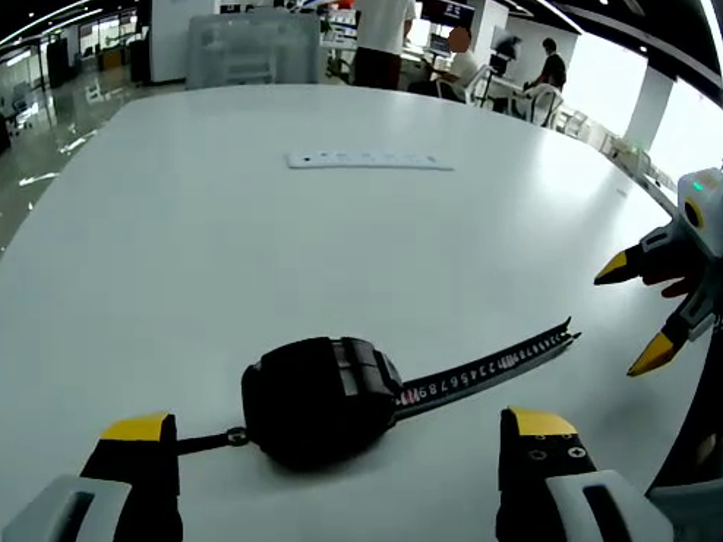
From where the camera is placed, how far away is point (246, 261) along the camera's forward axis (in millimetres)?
282

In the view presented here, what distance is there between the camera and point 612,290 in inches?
14.25

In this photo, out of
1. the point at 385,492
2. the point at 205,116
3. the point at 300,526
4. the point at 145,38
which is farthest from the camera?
the point at 145,38

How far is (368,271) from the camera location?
300 millimetres

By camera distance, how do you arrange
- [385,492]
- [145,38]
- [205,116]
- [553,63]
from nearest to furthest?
[385,492], [205,116], [553,63], [145,38]

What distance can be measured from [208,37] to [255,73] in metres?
0.229

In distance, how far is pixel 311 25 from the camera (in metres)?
0.830

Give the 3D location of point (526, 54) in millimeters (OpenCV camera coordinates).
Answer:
(3160, -4037, 4218)

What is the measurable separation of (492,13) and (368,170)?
5.379 meters

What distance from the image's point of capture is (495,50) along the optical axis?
3409 millimetres

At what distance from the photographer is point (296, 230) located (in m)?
0.326

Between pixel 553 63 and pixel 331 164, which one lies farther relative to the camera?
pixel 553 63

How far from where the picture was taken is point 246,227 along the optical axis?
31.7cm

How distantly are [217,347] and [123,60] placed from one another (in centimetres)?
619.4

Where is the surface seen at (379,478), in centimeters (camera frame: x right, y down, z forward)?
(1.3, 13.3, 16.8)

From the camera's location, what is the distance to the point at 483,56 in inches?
138.03

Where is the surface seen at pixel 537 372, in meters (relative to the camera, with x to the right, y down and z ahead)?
(0.163, 0.094, 0.243)

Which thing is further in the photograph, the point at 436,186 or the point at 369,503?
the point at 436,186

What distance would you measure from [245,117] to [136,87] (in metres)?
5.136

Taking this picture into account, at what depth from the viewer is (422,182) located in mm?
459

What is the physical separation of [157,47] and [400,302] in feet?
18.518

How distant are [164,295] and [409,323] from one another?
21.7cm
